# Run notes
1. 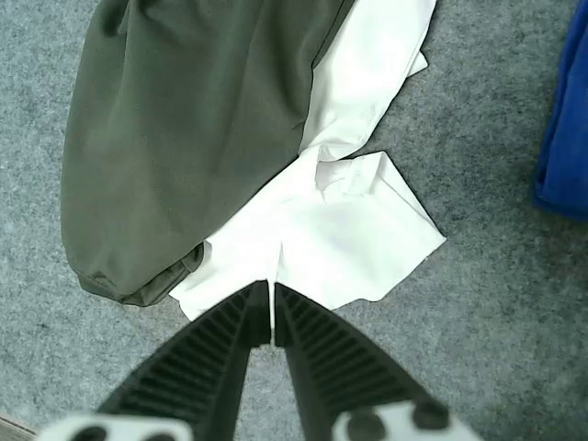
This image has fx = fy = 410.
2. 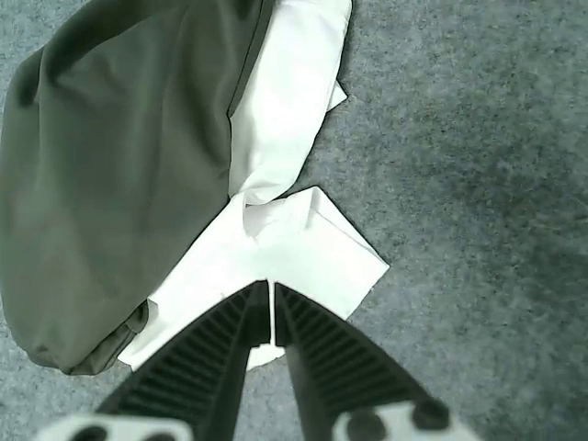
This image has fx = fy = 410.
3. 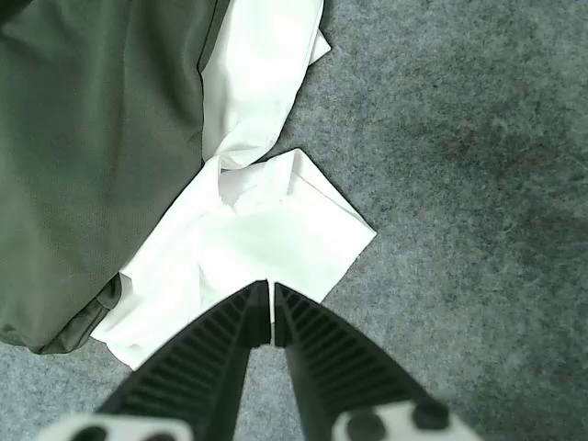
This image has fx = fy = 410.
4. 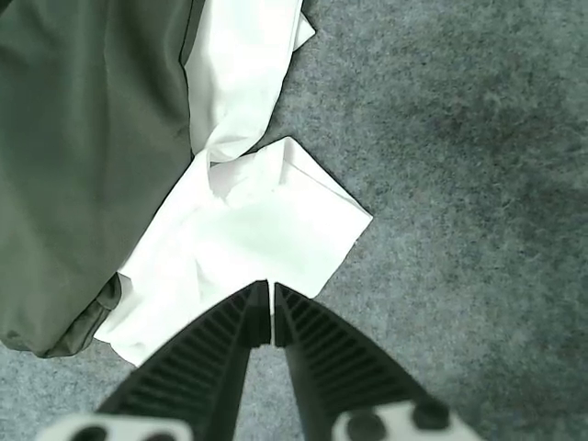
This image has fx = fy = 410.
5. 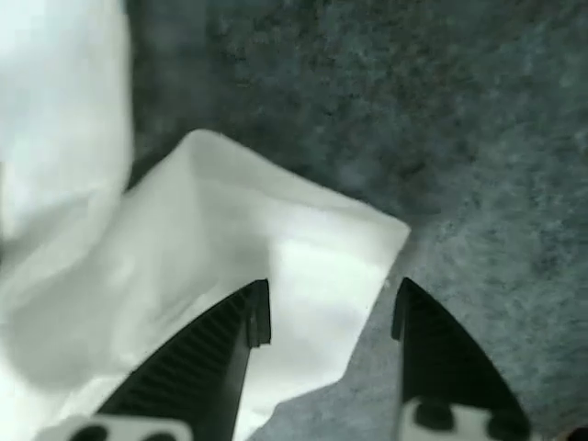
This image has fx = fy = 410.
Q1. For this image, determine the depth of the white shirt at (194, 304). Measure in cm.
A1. about 10.8 cm

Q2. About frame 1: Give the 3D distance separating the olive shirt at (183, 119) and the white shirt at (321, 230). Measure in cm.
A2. about 10.3 cm

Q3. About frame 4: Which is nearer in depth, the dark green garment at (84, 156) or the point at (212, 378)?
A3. the point at (212, 378)

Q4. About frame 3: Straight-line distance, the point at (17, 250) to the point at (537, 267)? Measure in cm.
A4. about 29.1 cm

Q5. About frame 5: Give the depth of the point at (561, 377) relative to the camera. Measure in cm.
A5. about 17.3 cm

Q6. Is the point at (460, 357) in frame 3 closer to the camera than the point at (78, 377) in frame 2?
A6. yes

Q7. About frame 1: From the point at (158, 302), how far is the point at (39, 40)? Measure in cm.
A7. about 21.7 cm

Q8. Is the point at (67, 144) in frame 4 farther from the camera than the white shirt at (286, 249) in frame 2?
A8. no

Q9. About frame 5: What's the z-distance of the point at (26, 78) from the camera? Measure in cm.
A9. about 8.3 cm

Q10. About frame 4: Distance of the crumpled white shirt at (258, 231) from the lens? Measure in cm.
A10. about 23.3 cm

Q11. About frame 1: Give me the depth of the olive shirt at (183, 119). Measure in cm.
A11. about 23.8 cm

